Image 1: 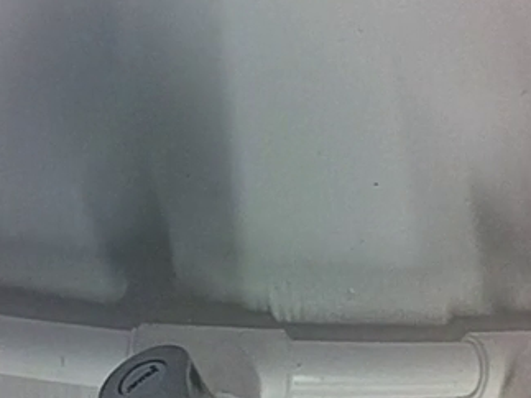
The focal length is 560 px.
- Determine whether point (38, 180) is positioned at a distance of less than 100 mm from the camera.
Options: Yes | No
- No
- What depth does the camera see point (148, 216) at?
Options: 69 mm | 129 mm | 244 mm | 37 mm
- 244 mm
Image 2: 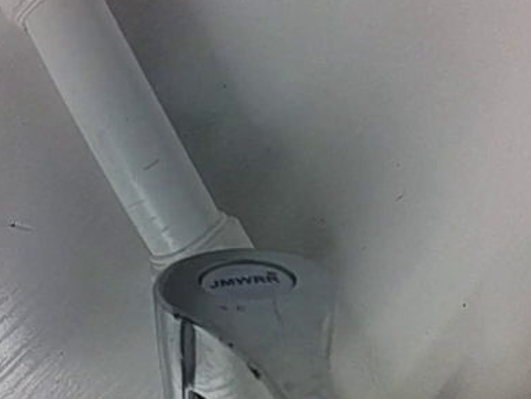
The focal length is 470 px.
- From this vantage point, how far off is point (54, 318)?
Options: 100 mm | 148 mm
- 148 mm
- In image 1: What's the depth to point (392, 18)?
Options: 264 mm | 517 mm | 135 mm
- 264 mm
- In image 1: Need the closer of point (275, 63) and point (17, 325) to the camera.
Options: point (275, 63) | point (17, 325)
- point (17, 325)
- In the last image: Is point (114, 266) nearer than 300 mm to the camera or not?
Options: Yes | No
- Yes
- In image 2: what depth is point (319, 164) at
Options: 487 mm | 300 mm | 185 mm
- 185 mm
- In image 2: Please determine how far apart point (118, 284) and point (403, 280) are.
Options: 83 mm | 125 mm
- 125 mm
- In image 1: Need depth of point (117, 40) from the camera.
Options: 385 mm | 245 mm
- 245 mm
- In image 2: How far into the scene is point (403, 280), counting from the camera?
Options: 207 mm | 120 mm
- 207 mm
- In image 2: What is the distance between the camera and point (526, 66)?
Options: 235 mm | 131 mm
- 235 mm
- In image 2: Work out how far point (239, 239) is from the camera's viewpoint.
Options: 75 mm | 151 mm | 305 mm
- 151 mm
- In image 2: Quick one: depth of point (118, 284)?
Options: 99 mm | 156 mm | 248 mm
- 156 mm
